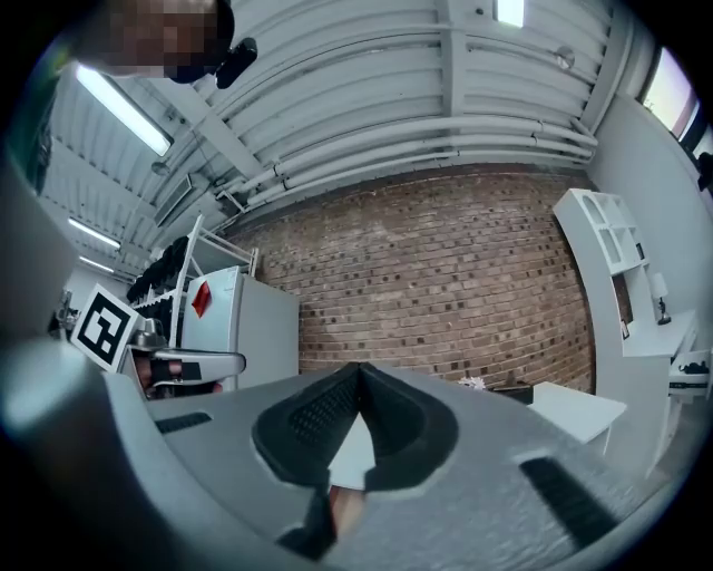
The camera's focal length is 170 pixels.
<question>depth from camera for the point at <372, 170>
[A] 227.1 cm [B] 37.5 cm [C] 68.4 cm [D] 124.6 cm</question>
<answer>D</answer>
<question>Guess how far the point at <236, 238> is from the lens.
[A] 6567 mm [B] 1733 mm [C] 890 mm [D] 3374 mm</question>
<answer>B</answer>
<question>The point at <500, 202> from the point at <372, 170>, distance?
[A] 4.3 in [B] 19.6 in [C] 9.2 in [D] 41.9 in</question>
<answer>D</answer>
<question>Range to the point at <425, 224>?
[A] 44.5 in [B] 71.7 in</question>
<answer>A</answer>
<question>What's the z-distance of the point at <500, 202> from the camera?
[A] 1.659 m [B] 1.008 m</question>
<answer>B</answer>
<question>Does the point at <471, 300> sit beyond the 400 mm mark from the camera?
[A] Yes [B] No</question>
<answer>A</answer>
